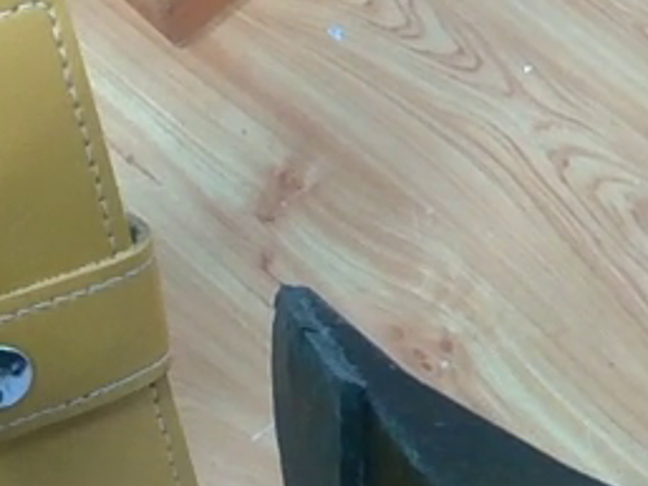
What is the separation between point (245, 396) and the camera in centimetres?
43.1

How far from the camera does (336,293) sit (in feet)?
1.460

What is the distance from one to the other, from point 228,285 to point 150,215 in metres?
0.046

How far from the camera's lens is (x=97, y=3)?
0.495 metres

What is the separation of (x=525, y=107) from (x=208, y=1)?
0.143 meters

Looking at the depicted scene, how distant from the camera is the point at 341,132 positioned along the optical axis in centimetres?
46.9

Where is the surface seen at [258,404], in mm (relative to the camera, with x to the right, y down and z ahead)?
(-27, 62, 429)

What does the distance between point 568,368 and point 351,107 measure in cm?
13.8

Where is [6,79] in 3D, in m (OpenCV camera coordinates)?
(-0.041, -0.021, 0.134)

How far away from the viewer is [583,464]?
0.421 m

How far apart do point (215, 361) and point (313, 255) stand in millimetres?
59

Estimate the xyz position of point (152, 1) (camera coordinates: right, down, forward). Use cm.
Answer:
(-7.4, -10.5, 46.0)

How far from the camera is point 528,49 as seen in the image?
48.1 cm

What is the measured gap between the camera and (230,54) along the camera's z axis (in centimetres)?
48.4

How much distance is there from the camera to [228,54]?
1.587 ft

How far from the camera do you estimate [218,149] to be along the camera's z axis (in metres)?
0.468
